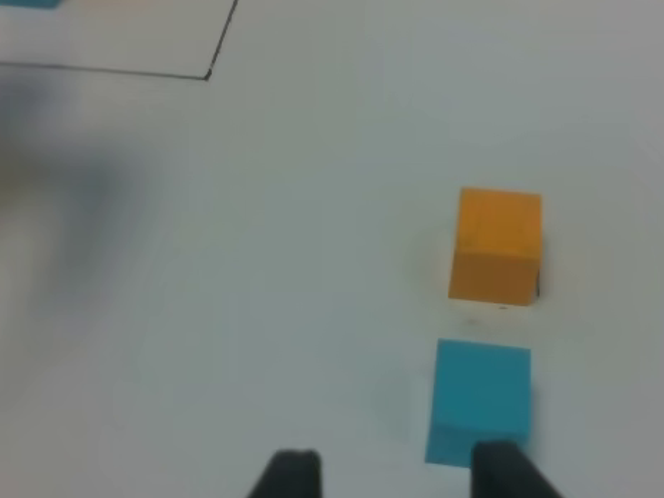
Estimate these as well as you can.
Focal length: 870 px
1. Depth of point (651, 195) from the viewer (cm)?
The camera sees point (651, 195) at a depth of 47.9 cm.
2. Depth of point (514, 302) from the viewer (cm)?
The camera sees point (514, 302) at a depth of 43.1 cm.
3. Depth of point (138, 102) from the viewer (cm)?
The camera sees point (138, 102) at a depth of 52.7 cm.
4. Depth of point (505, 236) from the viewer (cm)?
The camera sees point (505, 236) at a depth of 41.1 cm.
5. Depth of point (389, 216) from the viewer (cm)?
The camera sees point (389, 216) at a depth of 47.0 cm.
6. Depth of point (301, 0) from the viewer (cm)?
The camera sees point (301, 0) at a depth of 59.2 cm.
